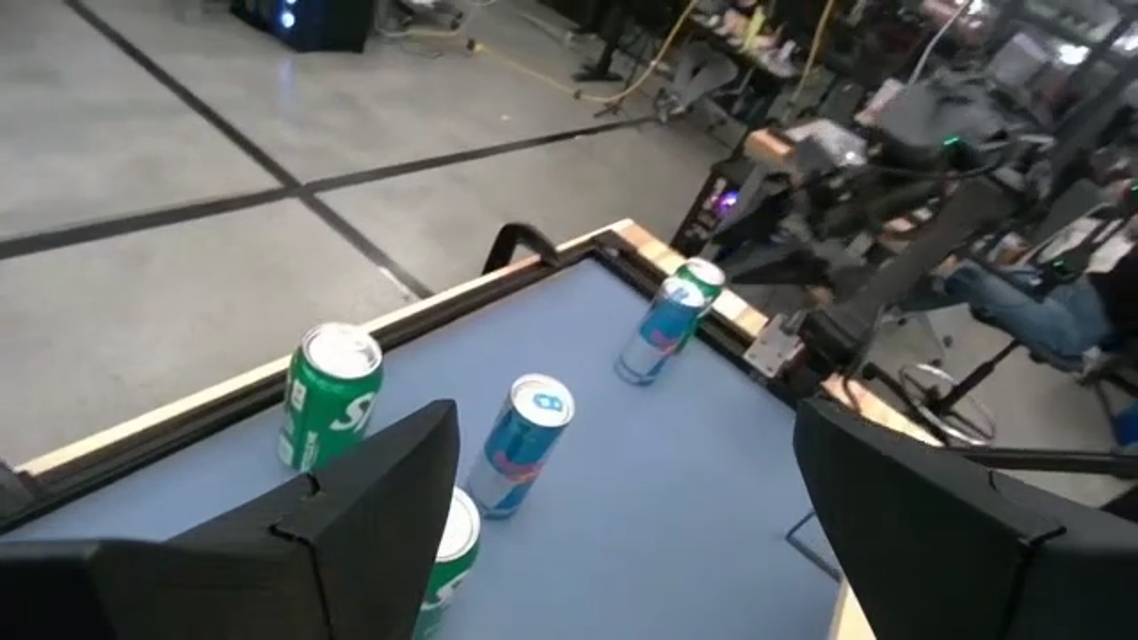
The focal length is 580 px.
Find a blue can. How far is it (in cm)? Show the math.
Pixel: (536, 416)
Opposite edges: (492, 434), (544, 460)
Size in the image = √((544 - 492)² + (460 - 434)²) = 58 px
True size ≈ 4.6 cm
Depth = focal length · true size / size in the image = 580 · 4.6 / 58 = 46.0 cm
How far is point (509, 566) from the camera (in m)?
0.487
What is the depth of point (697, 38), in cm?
366.1
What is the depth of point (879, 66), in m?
3.715
